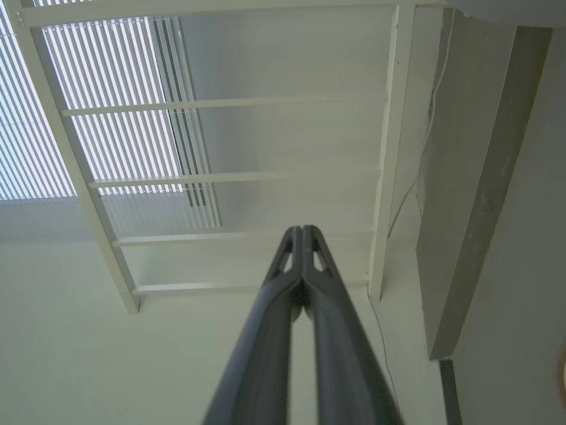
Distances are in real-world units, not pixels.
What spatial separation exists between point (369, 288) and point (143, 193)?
0.848m

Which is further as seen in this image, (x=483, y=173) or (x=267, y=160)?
(x=267, y=160)

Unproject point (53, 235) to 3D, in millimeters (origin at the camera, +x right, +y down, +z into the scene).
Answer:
(-915, 93, 1162)

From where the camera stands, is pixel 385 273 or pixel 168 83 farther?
pixel 385 273

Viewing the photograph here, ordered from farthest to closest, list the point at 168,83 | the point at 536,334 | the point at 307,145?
the point at 307,145, the point at 168,83, the point at 536,334

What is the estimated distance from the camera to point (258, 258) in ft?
3.380

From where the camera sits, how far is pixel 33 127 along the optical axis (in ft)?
3.302

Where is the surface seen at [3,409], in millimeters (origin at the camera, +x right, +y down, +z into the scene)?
(-926, 652, 920)

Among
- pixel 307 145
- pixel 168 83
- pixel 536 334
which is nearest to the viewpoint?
pixel 536 334

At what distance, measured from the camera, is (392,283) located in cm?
98.5

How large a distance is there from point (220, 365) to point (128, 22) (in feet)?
3.258

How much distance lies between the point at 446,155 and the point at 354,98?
0.307 meters

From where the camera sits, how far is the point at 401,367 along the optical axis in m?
0.909

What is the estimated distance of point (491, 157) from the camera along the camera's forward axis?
59.5 cm

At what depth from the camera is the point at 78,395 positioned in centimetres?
92.5

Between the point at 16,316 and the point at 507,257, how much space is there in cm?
157.3

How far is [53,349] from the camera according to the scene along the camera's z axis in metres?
0.989

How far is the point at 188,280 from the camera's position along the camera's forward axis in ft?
3.342

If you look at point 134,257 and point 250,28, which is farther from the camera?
point 134,257

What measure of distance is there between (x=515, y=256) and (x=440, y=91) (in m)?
0.463

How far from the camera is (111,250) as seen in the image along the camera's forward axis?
0.883 metres

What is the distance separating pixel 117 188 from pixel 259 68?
0.564 metres

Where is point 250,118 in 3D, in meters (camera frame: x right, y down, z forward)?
(-0.103, -0.305, 0.945)
